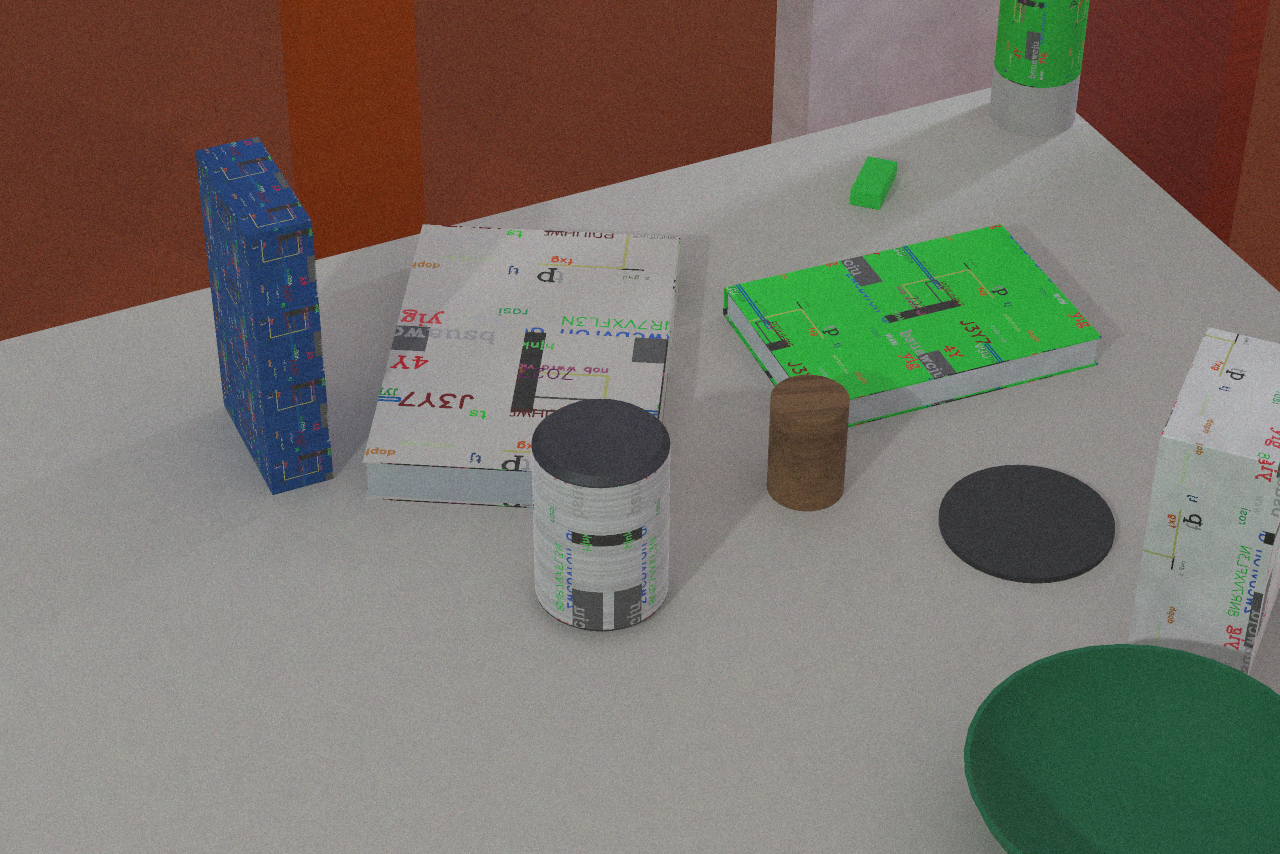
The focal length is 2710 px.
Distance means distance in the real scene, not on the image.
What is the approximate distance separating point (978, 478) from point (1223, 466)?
0.230 meters

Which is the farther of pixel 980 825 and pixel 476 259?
pixel 476 259

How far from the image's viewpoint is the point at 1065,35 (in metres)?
1.835

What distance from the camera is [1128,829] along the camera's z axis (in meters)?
1.365

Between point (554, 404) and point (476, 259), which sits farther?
point (476, 259)

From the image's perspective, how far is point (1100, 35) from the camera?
9.366 ft

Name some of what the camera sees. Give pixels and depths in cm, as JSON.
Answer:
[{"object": "cylinder", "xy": [807, 442], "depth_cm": 153.4}]

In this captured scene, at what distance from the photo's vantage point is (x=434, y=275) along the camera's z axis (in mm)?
1701

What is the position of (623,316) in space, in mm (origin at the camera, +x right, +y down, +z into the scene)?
(-10, -68, 1667)

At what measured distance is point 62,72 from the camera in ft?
11.542

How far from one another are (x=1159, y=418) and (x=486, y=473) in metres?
0.410

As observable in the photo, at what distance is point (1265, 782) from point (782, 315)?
458 mm

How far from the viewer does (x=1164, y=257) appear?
176.9cm

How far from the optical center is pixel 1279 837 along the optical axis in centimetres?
134.1

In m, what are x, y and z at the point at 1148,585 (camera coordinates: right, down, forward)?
(0.270, 0.084, 1.440)

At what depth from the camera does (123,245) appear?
3209 millimetres

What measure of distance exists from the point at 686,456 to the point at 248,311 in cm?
27.6

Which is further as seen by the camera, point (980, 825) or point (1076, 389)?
point (1076, 389)
